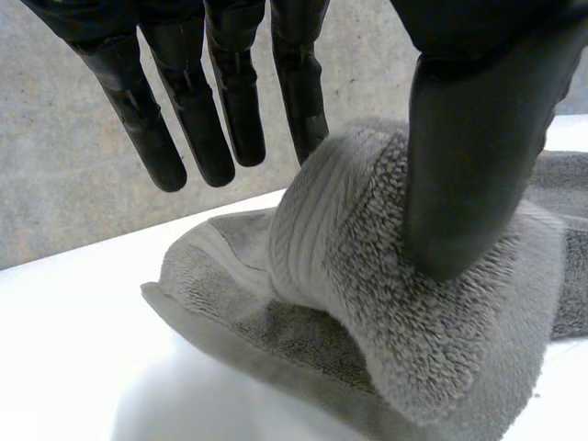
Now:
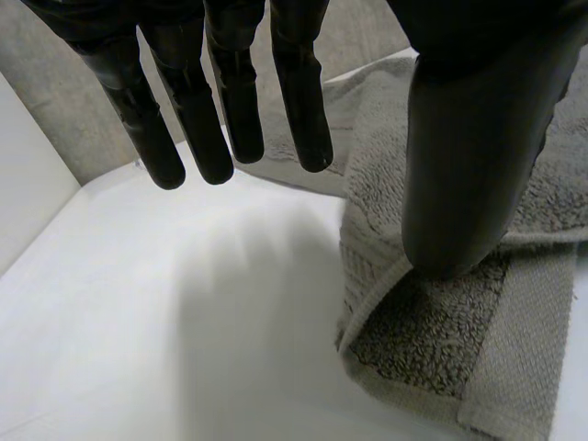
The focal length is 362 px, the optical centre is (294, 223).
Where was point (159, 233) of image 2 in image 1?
[40, 373]
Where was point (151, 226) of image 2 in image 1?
[33, 359]
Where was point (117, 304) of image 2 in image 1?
out of view
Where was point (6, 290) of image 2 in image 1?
out of view
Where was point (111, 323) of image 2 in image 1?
out of view
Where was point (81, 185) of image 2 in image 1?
out of view
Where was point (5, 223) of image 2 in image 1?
out of view
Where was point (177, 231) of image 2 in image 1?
[64, 373]
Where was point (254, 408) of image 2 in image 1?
out of view
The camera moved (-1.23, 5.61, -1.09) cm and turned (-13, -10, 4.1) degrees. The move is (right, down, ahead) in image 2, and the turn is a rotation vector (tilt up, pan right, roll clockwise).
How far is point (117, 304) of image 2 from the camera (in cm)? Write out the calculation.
In image 1: out of view, so can't triangulate
Estimated depth ≈ 30.3 cm
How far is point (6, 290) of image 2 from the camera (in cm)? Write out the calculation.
In image 1: out of view, so can't triangulate
Estimated depth ≈ 39.6 cm
